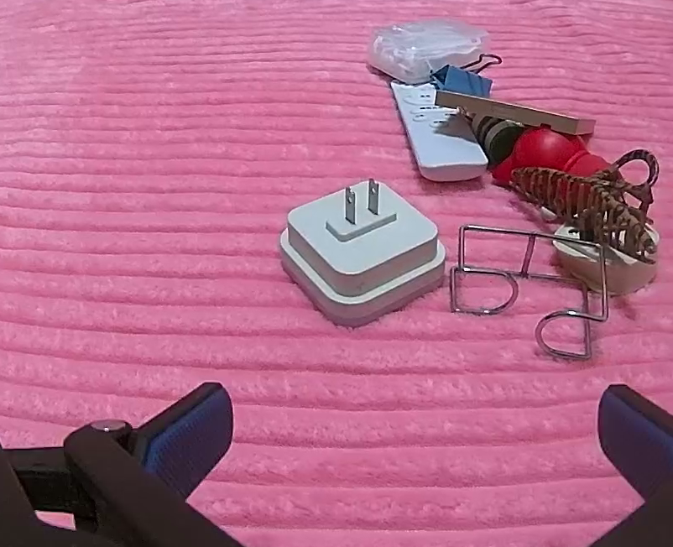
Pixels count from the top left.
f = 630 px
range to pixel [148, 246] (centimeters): 31.7
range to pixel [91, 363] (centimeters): 26.3
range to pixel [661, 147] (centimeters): 37.7
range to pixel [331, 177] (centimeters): 35.8
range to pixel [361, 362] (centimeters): 26.0
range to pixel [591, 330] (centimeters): 26.5
